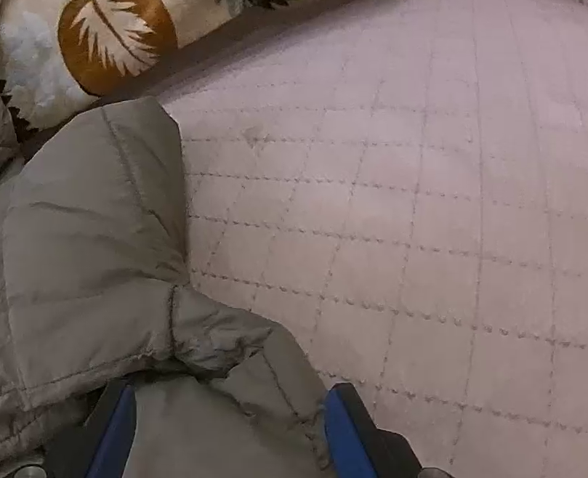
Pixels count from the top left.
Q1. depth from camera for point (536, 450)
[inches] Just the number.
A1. 5.4

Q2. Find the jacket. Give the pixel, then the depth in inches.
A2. (48, 297), 6.6 inches

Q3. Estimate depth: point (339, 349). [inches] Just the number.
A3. 7.4

